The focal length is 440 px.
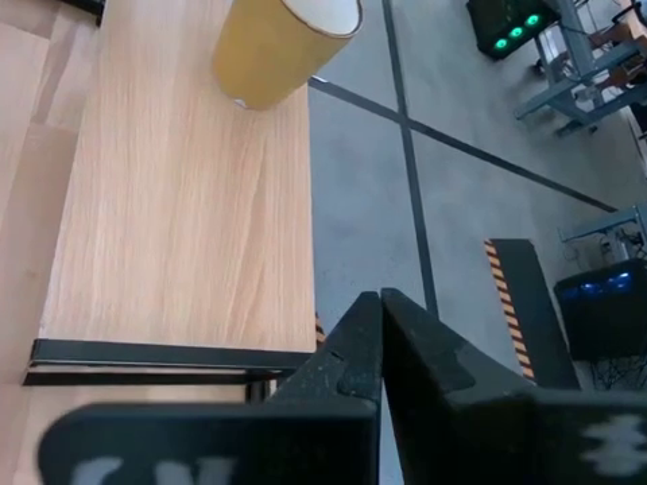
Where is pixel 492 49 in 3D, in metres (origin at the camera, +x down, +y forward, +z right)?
(-1.364, 3.051, 1.194)

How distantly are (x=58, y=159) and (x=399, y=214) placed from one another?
1.682 metres

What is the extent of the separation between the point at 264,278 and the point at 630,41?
3.098 metres

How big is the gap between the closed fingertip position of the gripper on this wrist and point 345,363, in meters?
0.042

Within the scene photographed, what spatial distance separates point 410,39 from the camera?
2.576 m

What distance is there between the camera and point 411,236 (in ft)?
6.566

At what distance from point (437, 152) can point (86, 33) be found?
2.057 meters

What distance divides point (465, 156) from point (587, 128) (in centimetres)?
199.8

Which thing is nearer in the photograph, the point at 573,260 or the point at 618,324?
the point at 618,324

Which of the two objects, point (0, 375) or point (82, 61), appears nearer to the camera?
point (0, 375)

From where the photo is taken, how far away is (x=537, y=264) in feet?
8.287

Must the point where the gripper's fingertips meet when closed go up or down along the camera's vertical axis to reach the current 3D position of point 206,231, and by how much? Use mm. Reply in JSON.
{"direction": "up", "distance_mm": 27}

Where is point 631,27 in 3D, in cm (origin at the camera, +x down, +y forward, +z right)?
(-122.8, 245.6, 176.1)

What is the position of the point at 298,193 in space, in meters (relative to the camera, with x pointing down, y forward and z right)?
(-0.046, 0.407, -0.023)

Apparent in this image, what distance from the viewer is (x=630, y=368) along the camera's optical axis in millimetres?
2449

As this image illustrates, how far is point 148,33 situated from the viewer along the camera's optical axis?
37.2 cm

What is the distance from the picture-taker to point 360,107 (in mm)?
2097

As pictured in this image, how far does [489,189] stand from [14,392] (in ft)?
8.290

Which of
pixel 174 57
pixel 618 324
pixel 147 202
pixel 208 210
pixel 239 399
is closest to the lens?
pixel 147 202

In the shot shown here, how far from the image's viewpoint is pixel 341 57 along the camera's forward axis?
2.140m

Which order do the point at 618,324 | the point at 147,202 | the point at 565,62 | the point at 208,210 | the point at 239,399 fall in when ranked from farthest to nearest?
the point at 565,62 > the point at 618,324 > the point at 239,399 > the point at 208,210 > the point at 147,202

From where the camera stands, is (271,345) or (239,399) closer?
(271,345)

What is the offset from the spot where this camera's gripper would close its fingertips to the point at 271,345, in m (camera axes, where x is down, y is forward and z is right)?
(0.062, 0.232, -0.052)

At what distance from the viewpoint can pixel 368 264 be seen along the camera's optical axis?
179.1cm

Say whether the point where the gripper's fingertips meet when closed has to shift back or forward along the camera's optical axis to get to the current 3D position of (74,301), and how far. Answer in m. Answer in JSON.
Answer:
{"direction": "forward", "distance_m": 0.166}

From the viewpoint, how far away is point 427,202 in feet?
7.064

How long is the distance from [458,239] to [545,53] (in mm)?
1792
